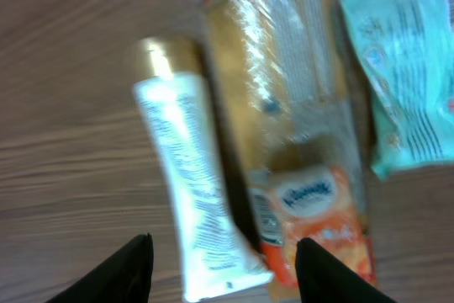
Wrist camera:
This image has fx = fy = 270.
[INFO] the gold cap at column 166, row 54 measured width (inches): 1.0
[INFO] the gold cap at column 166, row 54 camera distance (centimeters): 17.2
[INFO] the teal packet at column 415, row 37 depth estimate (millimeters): 159
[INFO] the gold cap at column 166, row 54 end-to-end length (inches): 1.7
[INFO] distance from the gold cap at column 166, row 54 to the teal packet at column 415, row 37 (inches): 5.9
